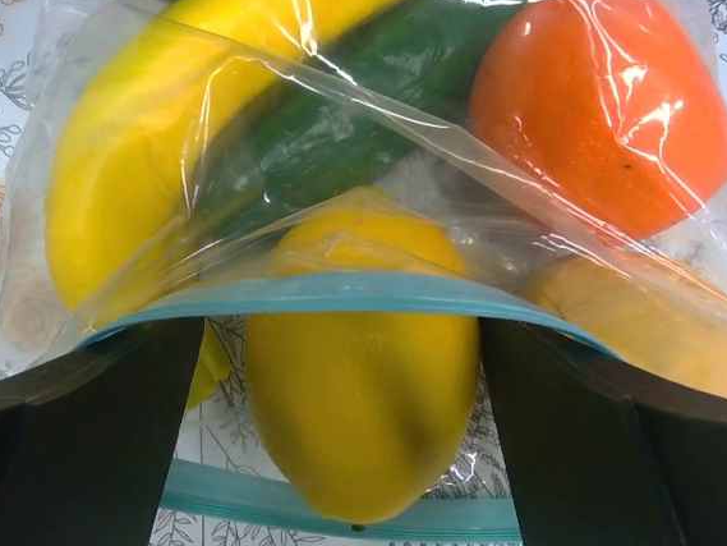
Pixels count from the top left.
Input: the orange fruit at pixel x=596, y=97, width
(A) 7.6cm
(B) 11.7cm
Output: A
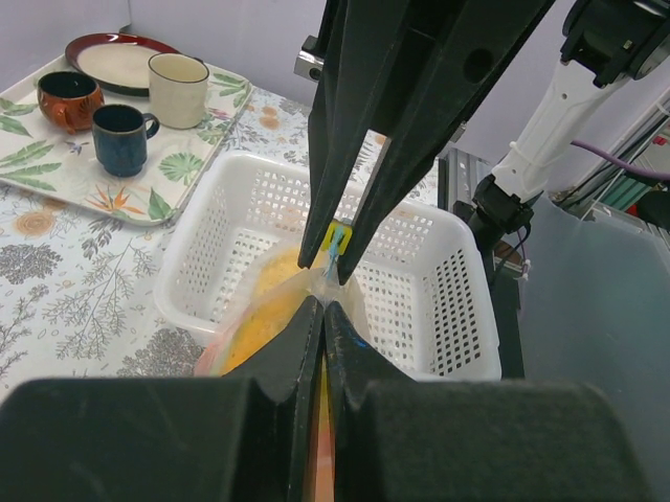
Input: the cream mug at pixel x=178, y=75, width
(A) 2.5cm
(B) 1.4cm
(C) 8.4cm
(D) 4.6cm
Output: C
